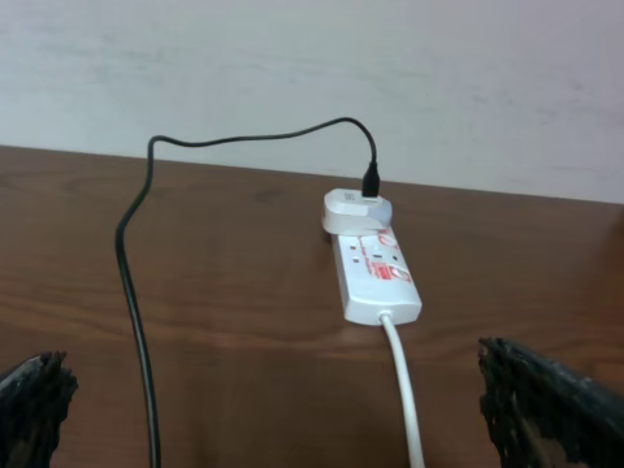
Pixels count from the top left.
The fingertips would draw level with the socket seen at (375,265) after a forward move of 10.4 in.
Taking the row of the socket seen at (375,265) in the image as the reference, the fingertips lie below it.
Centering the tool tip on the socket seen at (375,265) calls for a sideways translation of 3.9 in to the right.
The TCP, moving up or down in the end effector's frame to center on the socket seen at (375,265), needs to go 4.5 in down.
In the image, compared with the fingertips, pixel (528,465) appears lower.
